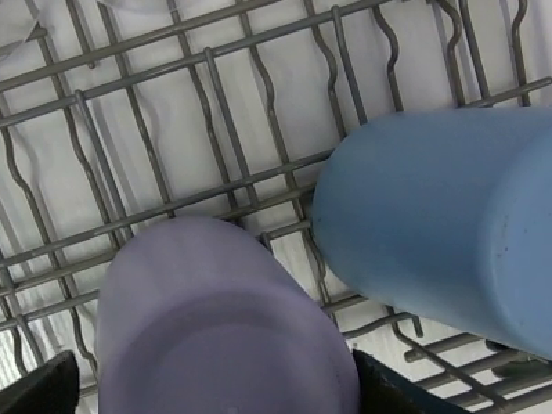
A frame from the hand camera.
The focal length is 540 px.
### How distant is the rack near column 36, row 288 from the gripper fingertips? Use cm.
Approximately 13.1 centimetres.

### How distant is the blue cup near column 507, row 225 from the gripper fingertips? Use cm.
Approximately 8.1 centimetres.

